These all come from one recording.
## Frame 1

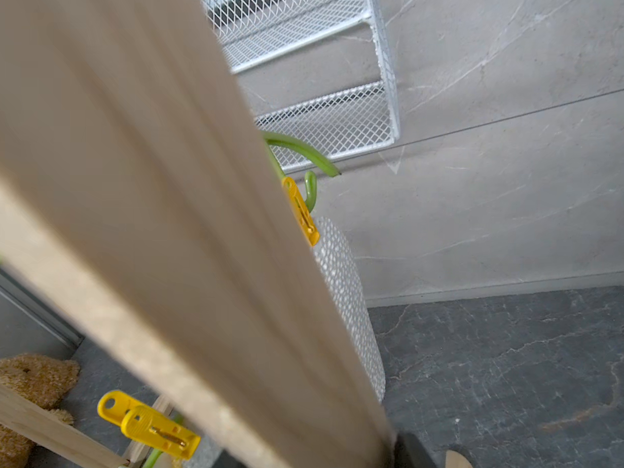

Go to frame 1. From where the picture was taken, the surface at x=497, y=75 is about 0.32 m away.
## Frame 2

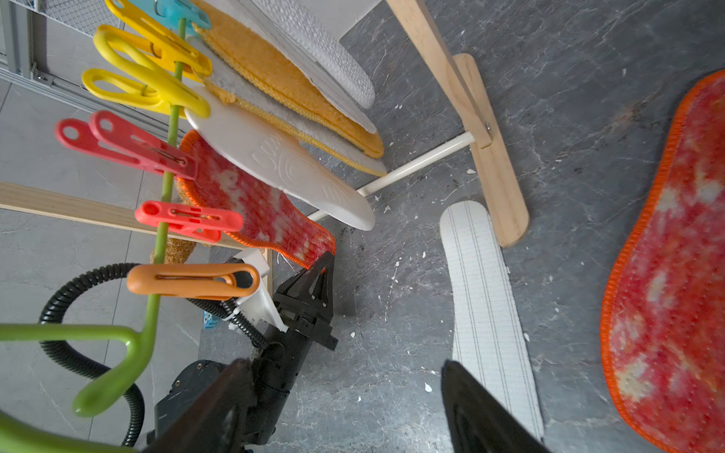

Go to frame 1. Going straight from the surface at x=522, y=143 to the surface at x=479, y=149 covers 0.04 m.
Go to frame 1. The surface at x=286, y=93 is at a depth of 0.37 m.
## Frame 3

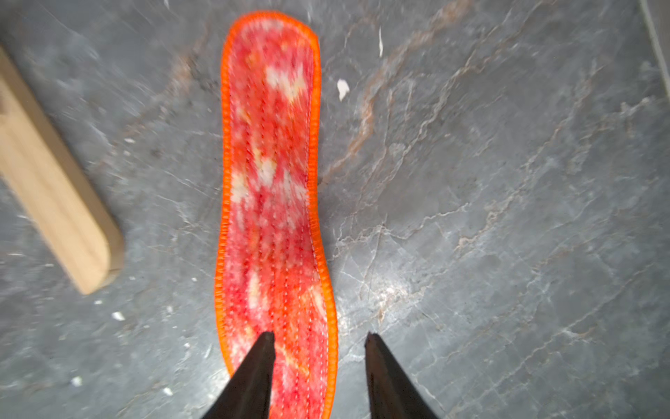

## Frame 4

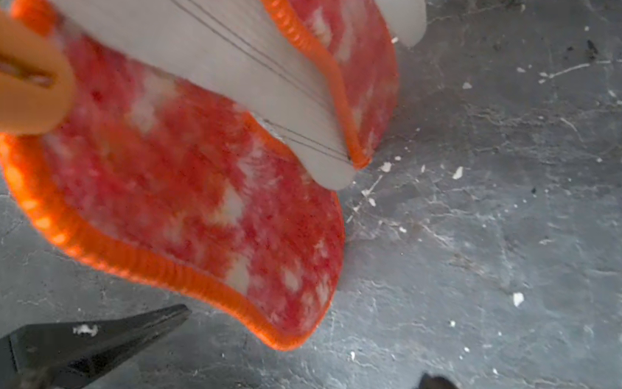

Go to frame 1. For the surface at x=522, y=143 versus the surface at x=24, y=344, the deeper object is the surface at x=24, y=344.
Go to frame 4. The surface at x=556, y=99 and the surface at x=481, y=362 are 0.13 m apart.
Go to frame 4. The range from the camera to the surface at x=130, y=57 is 0.11 m.
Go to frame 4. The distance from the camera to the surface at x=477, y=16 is 0.29 m.
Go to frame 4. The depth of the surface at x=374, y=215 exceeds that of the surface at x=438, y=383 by 0.19 m.
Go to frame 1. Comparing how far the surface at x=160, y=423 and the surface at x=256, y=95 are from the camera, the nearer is the surface at x=160, y=423.
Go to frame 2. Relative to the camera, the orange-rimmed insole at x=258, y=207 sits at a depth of 0.24 m.
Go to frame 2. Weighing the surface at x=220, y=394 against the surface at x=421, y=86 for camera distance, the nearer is the surface at x=220, y=394.
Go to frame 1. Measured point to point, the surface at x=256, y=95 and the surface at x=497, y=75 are 0.24 m apart.
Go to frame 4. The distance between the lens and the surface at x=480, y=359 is 0.27 m.
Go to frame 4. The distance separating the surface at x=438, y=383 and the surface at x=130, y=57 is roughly 0.09 m.
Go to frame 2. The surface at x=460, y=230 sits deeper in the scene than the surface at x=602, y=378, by 0.08 m.
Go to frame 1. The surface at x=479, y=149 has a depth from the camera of 0.36 m.
